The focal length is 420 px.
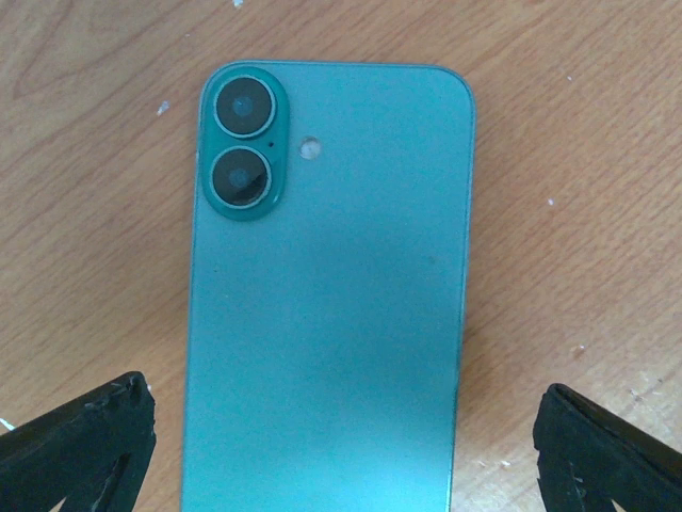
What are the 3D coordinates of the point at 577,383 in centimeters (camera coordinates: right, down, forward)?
(6.3, 3.5, 11.1)

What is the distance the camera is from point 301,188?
0.353 ft

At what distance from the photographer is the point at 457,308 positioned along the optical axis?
105 mm

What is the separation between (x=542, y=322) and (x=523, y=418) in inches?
1.04

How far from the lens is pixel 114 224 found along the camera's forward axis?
4.70 inches

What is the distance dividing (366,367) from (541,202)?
0.064 meters

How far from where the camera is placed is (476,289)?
11.3cm

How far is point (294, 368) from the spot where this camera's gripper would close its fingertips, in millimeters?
19

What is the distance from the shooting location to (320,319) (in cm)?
10.8

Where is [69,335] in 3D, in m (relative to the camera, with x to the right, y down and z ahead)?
(-0.079, 0.024, 0.120)

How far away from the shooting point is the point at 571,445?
8.1cm

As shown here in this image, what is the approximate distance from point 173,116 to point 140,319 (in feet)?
0.192

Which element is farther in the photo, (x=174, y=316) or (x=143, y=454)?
(x=174, y=316)

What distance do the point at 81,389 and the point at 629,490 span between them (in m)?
0.133

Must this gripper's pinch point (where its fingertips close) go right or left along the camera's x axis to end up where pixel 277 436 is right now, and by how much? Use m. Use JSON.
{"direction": "left", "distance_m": 0.018}

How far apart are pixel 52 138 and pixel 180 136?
0.039 m

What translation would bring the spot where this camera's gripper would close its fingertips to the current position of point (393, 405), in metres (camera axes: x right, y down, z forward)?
(0.012, 0.006, 0.011)

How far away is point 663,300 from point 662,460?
2.48 inches

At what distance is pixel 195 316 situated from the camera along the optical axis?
11.0cm

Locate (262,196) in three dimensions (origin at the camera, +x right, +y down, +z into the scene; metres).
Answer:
(-0.019, -0.014, 0.104)

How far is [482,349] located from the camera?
11.3 cm

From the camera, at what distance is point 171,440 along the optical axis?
119 mm

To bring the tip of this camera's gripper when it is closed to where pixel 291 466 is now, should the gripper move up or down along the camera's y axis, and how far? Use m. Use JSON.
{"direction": "down", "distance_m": 0.023}
